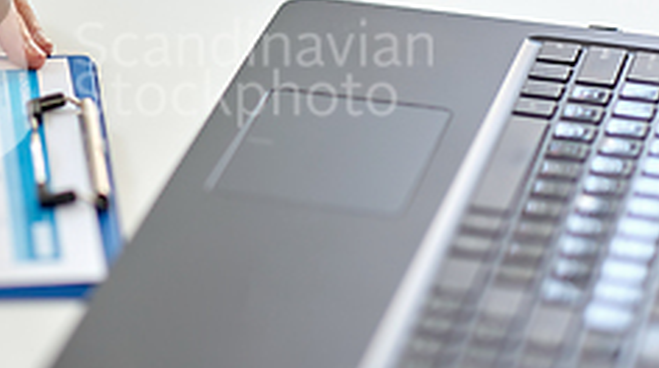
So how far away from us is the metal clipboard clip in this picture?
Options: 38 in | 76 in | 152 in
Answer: 38 in
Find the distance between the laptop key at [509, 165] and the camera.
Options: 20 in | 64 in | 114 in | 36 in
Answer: 36 in
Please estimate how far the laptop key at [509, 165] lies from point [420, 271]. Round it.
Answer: 4 in
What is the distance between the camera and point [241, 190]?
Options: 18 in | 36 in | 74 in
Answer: 36 in
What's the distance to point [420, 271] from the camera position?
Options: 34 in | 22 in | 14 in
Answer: 34 in
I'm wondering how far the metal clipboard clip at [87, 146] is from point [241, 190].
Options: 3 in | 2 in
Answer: 3 in
